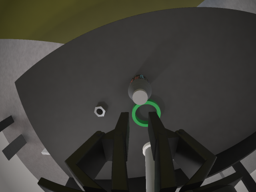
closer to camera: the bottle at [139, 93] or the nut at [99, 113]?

The bottle is nearer the lens.

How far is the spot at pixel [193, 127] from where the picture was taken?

40.6cm from the camera.

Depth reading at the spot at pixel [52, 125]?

Somewhere near 47.0cm.

